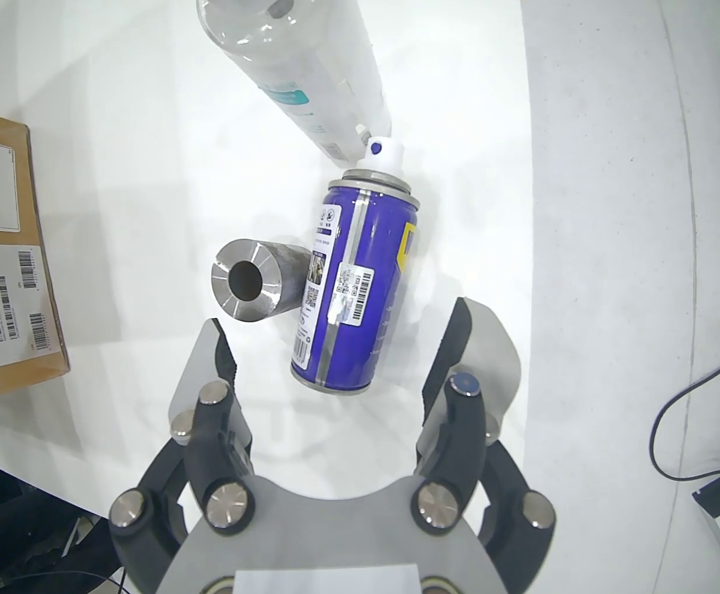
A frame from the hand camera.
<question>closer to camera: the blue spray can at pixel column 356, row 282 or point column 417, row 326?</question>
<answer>the blue spray can at pixel column 356, row 282</answer>
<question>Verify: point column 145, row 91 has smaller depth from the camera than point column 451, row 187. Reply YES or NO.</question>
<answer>NO</answer>
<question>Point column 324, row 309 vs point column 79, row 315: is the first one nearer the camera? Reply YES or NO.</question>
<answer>YES</answer>
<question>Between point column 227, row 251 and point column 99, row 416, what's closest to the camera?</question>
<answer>point column 227, row 251</answer>
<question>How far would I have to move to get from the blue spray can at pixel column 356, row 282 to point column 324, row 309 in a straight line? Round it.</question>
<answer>about 2 centimetres</answer>
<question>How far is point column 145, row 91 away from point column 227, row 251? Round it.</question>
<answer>about 17 centimetres</answer>
